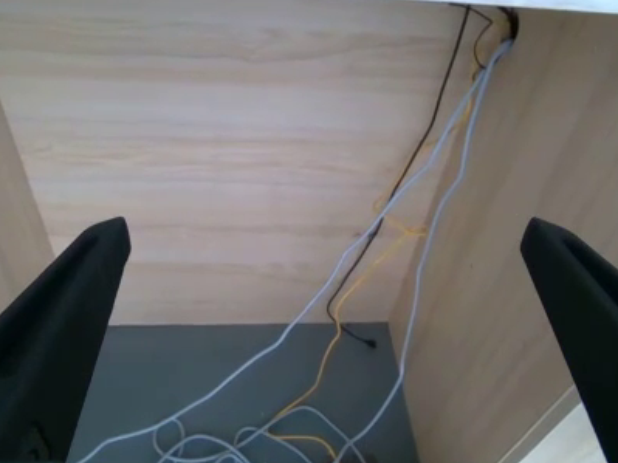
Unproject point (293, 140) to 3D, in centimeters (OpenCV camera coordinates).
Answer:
(-2.7, -15.3, 87.3)

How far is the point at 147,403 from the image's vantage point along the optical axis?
3.398 ft

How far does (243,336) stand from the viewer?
1.15m

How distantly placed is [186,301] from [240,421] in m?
0.29

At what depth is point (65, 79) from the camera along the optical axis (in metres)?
0.76

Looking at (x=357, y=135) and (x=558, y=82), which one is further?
(x=357, y=135)

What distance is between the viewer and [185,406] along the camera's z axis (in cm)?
103.8

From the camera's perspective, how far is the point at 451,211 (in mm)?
907

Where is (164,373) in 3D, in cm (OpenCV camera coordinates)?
(-31.2, 30.9, 107.8)

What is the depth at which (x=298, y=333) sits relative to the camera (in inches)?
46.02

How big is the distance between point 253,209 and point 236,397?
407 millimetres

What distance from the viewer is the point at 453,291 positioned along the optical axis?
89.6 centimetres

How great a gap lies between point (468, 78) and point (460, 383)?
49.9 cm

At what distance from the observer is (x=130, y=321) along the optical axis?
45.73 inches

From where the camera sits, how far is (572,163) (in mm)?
611

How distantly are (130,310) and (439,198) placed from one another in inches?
27.88

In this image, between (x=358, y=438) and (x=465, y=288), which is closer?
(x=465, y=288)

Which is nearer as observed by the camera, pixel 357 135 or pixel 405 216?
pixel 357 135

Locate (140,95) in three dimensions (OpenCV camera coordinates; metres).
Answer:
(-0.262, -0.210, 0.790)

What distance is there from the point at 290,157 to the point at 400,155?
195mm

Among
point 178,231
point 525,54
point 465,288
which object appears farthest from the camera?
point 178,231

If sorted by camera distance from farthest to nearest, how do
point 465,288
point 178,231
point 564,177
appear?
1. point 178,231
2. point 465,288
3. point 564,177

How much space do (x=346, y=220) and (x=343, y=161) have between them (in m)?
0.14
